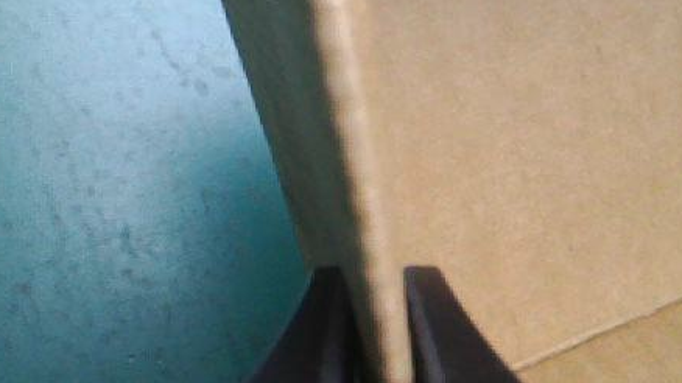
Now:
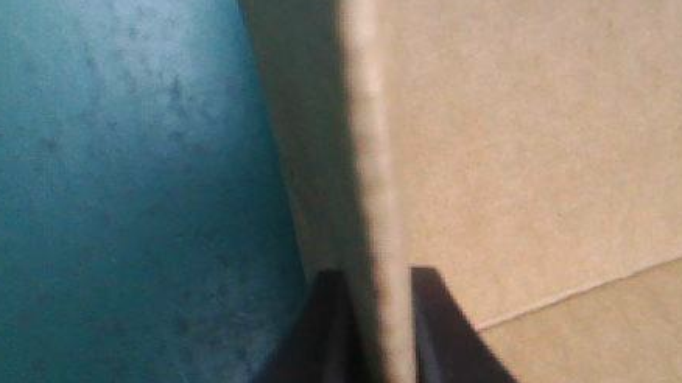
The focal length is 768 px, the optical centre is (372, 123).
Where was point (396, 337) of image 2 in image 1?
moved
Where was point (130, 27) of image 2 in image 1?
[88, 186]
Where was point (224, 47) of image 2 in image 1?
[166, 196]
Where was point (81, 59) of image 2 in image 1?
[49, 216]
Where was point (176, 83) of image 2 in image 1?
[126, 228]
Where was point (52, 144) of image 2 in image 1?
[25, 286]
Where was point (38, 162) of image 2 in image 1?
[13, 303]
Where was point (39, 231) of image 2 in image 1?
[14, 361]
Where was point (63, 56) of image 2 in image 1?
[34, 214]
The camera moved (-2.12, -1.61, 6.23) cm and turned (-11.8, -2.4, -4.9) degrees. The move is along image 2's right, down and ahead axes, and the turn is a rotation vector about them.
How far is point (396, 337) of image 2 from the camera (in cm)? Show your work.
Match in image 1: it moved, so can't triangulate
Depth ~ 9.2 cm
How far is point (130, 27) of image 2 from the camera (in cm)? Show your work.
Match in image 1: (88, 186)
Lens distortion: small
With the camera's turn undone = (88, 186) rotated by (11.8, 2.4, 4.9) degrees = (125, 5)
Parallax in y = 5 - 27 = -22 px
Pixels from centre = 5 - 123 = -118 px
Depth = (focal length * move down - pixels from centre * move ahead) / parallax = (768 * (-1.61) - (-118) * 6.23) / (-22) = (-1236.48 - (-735.14)) / (-22) = -501.34 / (-22) = 22.8 cm
